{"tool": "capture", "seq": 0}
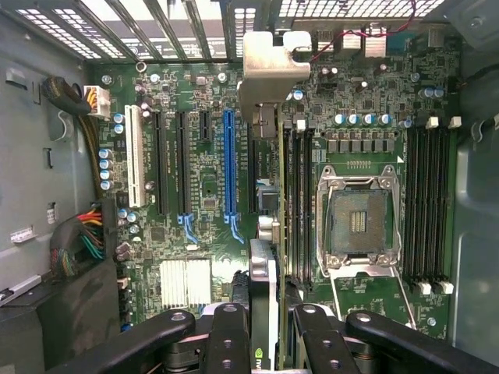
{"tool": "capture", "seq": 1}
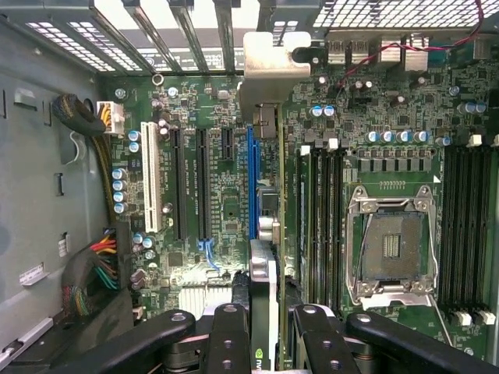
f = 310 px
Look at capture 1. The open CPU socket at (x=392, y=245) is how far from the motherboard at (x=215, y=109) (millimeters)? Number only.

186

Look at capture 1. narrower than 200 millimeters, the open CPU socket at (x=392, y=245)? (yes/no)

yes

